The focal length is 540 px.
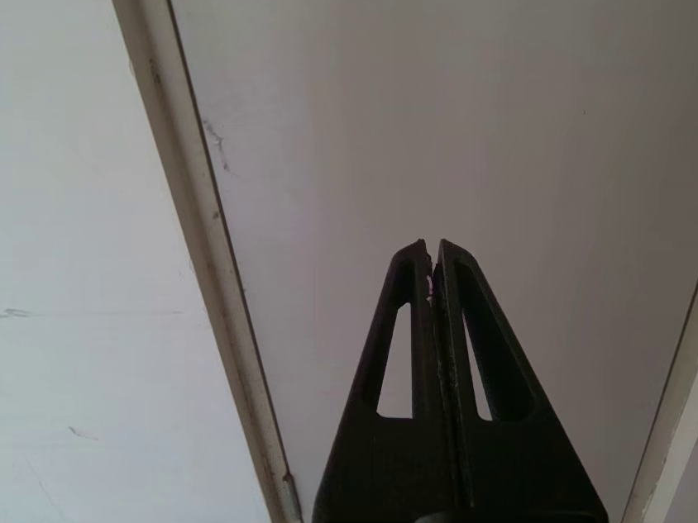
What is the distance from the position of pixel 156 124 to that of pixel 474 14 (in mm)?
301

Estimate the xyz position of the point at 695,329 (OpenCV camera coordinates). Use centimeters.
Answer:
(40.4, 7.9, 59.5)

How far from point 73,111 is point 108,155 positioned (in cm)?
4.7

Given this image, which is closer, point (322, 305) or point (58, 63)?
point (58, 63)

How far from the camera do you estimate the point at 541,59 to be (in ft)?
1.530

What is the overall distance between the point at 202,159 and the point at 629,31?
1.341 feet

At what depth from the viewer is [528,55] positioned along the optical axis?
0.466 meters

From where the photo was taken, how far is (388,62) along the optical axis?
48.4cm

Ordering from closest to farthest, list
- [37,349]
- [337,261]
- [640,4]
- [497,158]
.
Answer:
[640,4]
[497,158]
[337,261]
[37,349]

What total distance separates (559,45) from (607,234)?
7.91 inches

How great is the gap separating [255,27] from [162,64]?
96mm

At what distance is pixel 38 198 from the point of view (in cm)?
56.5

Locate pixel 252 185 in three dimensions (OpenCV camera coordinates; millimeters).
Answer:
(-96, -77, 562)

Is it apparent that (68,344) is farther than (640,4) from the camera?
Yes

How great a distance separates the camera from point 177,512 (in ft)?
2.775

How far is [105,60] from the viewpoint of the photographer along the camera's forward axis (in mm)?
483

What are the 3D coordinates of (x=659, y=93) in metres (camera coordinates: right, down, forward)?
(0.279, -0.150, 0.469)

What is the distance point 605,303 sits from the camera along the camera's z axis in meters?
0.590

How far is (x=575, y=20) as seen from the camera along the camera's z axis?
0.447 meters

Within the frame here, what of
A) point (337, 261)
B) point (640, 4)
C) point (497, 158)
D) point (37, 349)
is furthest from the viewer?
point (37, 349)

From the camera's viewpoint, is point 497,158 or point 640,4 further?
point 497,158

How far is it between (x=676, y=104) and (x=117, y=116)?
507 millimetres

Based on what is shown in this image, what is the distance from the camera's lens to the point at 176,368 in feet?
2.204
